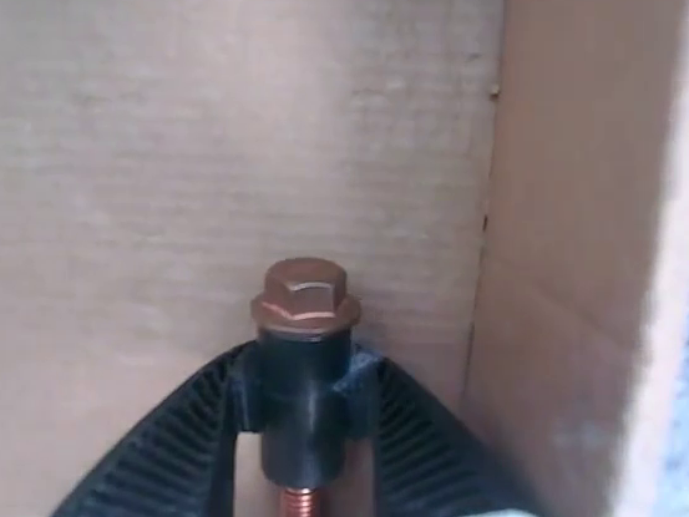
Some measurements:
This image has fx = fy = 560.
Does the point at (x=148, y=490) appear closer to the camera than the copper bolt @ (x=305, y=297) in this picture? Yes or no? yes
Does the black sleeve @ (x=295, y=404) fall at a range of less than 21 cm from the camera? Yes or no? yes
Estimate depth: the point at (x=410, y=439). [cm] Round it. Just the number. 10
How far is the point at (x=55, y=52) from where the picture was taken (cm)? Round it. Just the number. 14
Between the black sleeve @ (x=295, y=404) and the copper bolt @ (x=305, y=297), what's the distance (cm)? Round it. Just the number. 2
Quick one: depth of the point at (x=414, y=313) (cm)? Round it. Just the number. 14
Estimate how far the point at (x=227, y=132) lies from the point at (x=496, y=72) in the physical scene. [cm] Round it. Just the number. 7
